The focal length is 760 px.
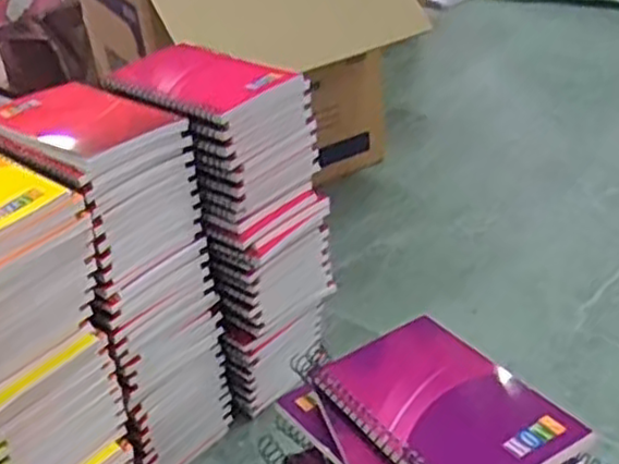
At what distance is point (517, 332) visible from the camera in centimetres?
68.3

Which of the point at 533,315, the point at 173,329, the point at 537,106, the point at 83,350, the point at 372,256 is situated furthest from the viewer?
the point at 537,106

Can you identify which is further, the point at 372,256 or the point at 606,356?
the point at 372,256

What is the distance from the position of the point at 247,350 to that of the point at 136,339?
0.110m

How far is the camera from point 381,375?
1.366 feet

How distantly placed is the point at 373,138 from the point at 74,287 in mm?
594

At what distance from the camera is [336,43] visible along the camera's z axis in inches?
37.18

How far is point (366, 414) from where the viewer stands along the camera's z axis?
38.7 centimetres

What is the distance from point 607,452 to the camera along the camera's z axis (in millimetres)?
583

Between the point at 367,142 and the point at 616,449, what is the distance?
52.4 centimetres

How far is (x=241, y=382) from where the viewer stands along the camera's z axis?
630mm

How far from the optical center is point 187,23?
40.68 inches

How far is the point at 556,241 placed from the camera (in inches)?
31.10

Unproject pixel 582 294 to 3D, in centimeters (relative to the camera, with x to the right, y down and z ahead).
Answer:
(26.4, 6.1, 73.1)

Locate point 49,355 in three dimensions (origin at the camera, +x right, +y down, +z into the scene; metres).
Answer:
(-0.160, 0.076, 0.470)

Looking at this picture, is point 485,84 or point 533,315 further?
point 485,84

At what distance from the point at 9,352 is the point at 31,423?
5.5cm

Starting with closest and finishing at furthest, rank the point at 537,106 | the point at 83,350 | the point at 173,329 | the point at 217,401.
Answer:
the point at 83,350 → the point at 173,329 → the point at 217,401 → the point at 537,106

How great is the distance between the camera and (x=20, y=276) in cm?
42.8

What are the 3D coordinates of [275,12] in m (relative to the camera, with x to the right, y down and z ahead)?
(-0.044, -0.282, 0.976)

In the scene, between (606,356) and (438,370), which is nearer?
(438,370)

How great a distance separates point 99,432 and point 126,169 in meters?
0.180

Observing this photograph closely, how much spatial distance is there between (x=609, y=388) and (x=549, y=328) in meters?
0.082
